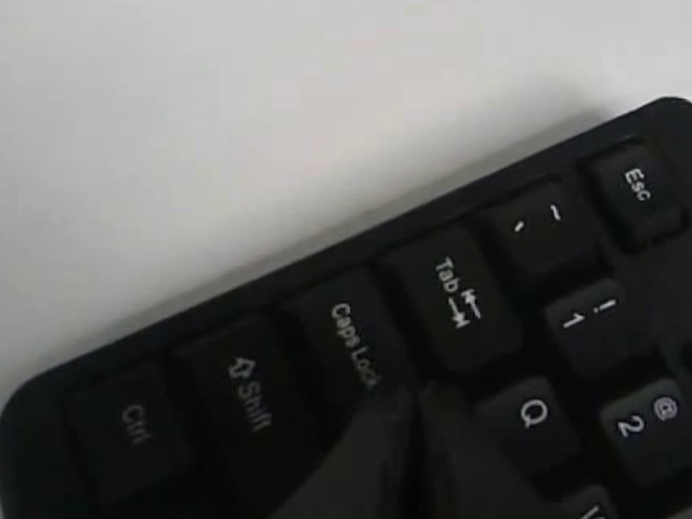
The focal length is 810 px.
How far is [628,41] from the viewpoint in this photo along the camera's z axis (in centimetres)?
17.4

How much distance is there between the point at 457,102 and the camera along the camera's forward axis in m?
0.172

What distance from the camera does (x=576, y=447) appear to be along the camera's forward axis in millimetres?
129

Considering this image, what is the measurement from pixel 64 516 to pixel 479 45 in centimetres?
12.2

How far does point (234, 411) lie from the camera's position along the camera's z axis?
0.441 ft

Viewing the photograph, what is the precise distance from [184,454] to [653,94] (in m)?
0.119

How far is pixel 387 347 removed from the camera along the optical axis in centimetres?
13.5

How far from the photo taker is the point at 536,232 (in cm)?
14.0

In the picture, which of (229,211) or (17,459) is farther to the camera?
(229,211)

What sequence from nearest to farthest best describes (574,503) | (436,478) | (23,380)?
(436,478) → (574,503) → (23,380)

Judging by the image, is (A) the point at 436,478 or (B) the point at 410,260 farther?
(B) the point at 410,260

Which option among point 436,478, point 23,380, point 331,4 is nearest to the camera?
point 436,478

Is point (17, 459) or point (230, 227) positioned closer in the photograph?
point (17, 459)

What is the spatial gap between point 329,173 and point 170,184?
0.033 metres

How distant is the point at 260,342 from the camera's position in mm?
138

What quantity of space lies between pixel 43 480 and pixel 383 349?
0.060 meters

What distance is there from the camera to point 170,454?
134 mm

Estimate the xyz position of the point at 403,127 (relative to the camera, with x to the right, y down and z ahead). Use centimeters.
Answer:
(1.2, -2.8, 17.0)

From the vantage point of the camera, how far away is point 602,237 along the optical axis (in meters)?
0.140

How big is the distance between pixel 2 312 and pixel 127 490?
0.165 feet

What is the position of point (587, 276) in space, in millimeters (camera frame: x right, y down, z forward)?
(42, 3, 137)

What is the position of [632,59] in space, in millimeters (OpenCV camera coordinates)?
(62, -43, 172)
